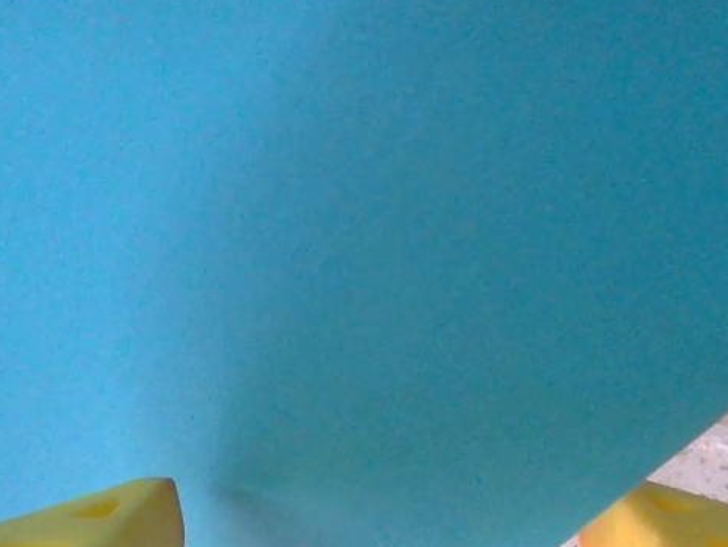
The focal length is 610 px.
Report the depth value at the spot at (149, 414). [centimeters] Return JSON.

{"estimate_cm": 10.7}

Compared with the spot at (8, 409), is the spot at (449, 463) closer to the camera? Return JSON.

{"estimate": true}

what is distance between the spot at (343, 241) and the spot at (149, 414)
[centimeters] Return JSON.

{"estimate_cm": 5.0}

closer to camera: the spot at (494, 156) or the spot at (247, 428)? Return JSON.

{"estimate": "spot at (494, 156)"}

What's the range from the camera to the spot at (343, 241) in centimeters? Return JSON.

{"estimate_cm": 8.7}

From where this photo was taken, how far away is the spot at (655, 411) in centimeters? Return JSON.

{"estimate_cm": 7.6}

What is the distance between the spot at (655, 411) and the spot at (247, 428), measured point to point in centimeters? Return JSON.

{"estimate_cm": 6.1}

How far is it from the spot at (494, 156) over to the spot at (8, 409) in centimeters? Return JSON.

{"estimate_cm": 10.6}

